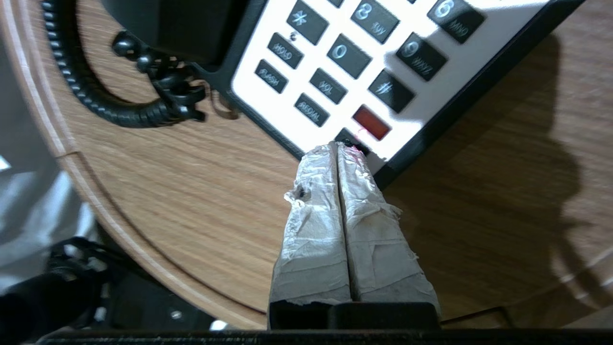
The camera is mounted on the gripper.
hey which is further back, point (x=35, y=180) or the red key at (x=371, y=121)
Point (x=35, y=180).
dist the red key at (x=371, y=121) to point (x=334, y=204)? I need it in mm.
Roughly 40 mm.
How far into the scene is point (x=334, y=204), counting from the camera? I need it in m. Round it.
Roughly 0.09 m.
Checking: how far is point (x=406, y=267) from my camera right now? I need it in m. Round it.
Roughly 0.08 m.
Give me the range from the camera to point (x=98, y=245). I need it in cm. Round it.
Roughly 50 cm.
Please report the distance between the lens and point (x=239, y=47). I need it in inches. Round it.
Roughly 5 in.
